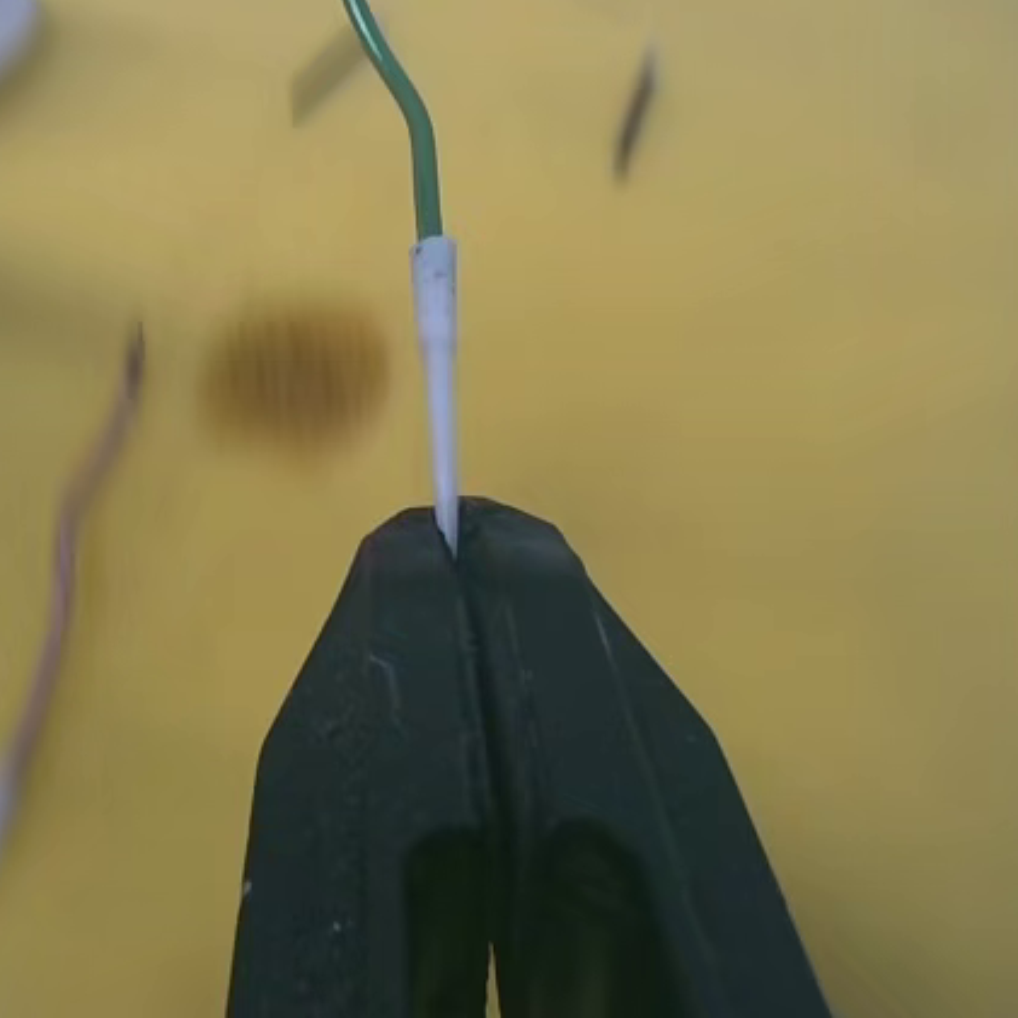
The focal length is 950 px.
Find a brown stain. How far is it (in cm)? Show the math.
Pixel: (298, 376)
Opposite edges: (206, 376), (388, 376)
Size in the image = 388 − 206 = 182 px
Real size ≈ 3.3 cm
Depth = focal length × real size ÷ size in the image = 950 × 3.3 ÷ 182 = 17.2 cm
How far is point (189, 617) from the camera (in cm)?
14.7
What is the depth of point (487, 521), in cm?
9.0
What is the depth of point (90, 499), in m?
0.160
